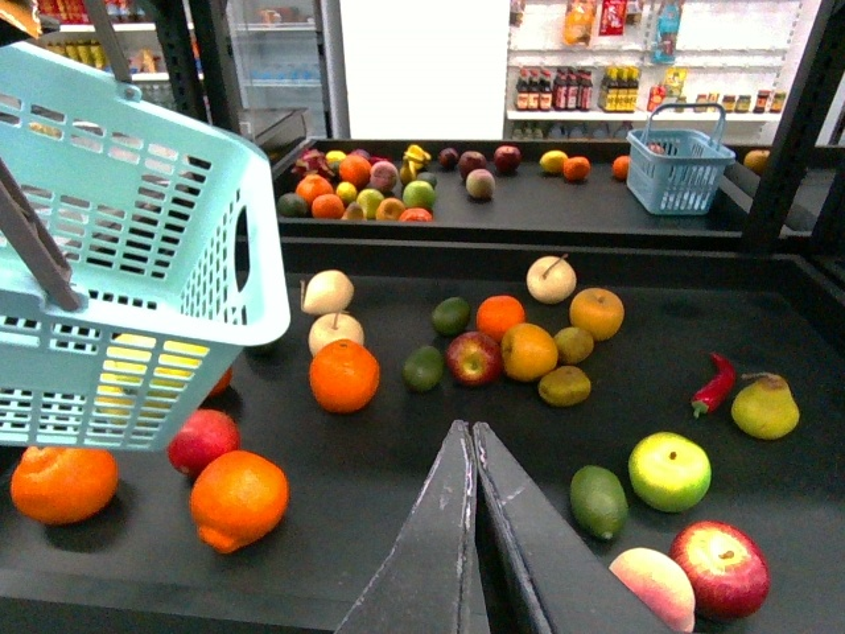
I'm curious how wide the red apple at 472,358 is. about 79mm
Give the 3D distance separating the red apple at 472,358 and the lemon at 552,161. about 1244mm
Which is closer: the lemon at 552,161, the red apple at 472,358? the red apple
